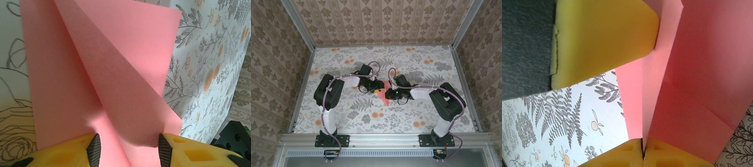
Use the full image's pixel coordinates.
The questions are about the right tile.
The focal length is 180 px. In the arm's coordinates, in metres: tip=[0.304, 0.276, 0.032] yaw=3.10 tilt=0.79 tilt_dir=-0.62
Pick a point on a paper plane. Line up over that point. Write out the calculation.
Paper plane: at (715, 59)
Spot straight below the gripper: (658, 140)
Offset right in the picture ~ 0.030 m
Offset up in the picture ~ 0.044 m
Picture right, in the arm's axes = (cos(yaw), sin(yaw)) = (cos(3.10), sin(3.10)) = (-0.999, 0.042)
Picture up, in the arm's axes = (-sin(yaw), cos(yaw)) = (-0.042, -0.999)
Move = offset right * picture right + offset up * picture up = 0.030 * (-0.999, 0.042) + 0.044 * (-0.042, -0.999) = (-0.032, -0.043) m
Target = tip + move = (0.304, 0.276) + (-0.032, -0.043) = (0.272, 0.233) m
Distance to move = sqrt((-0.032)**2 + (-0.043)**2) = 0.054 m
Lined up before moving (within 0.02 m)? 0.054 >= 0.02, so no
